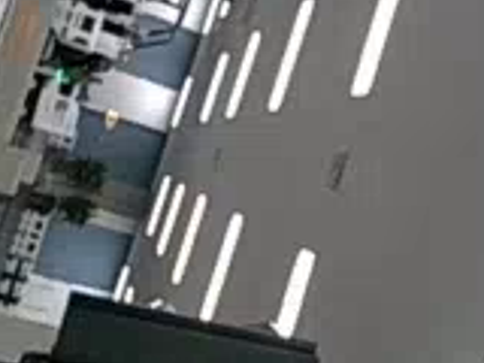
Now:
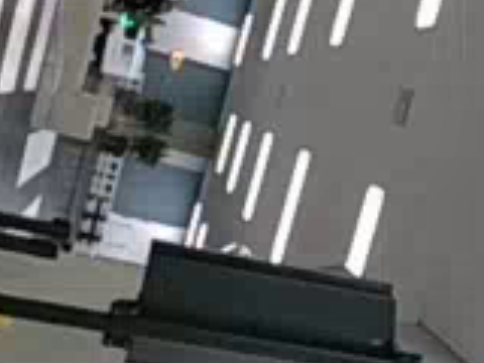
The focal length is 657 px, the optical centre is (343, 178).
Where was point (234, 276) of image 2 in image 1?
[154, 331]
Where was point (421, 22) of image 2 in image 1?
[357, 90]
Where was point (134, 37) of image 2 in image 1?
[69, 94]
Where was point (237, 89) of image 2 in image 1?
[173, 151]
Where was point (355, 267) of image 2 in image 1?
[282, 330]
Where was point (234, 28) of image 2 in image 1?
[173, 91]
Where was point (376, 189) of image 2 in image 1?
[307, 252]
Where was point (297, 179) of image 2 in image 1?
[229, 243]
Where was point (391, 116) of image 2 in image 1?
[324, 180]
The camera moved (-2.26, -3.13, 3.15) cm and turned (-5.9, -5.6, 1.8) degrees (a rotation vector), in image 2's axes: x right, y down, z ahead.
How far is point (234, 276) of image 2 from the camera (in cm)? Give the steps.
Same point in image 1: (154, 331)
Lens distortion: small
With the camera's turn undone = (154, 331) rotated by (5.9, 5.6, -1.8) degrees = (228, 263)
Parallax in y = 263 − 276 = -13 px
Pixels from centre = 263 − 178 = 85 px
Depth = (focal length × move down − pixels from centre × move ahead) ÷ parallax = (657 × (-3.13) − 85 × 3.15) ÷ (-13) = (-2056.41 − 267.75) ÷ (-13) = -2324.16 ÷ (-13) = 178.8 cm
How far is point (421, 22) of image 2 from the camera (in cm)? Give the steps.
Same point in image 1: (357, 90)
Lens distortion: small
With the camera's turn undone = (357, 90) rotated by (5.9, 5.6, -1.8) degrees = (419, 18)
Parallax in y = 18 − 22 = -4 px, too small to triangulate
Estimated depth ≈ 453.2 cm
